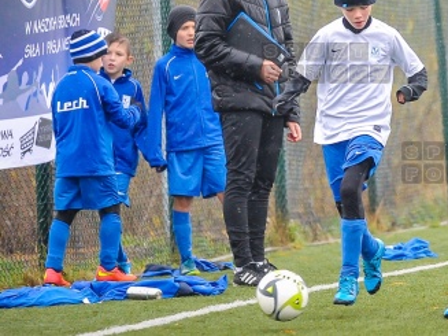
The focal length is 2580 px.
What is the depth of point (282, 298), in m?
13.148
